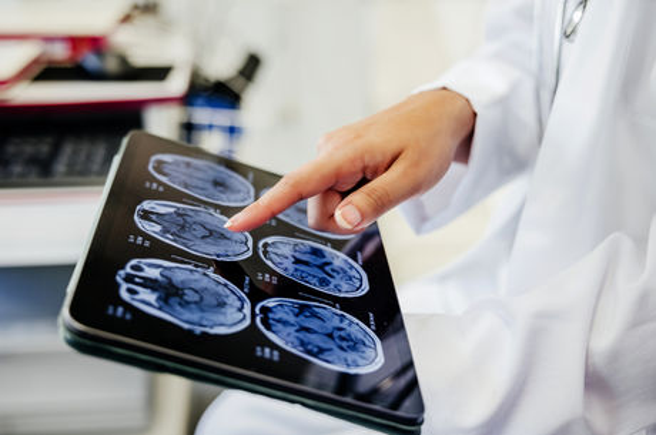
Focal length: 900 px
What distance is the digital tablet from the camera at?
About 50.5 centimetres.

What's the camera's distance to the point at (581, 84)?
Depth: 62.2 centimetres.

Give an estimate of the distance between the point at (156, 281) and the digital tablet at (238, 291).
I get 4.7 centimetres.

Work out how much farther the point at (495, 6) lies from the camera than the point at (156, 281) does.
The point at (495, 6) is 23.7 centimetres farther back.

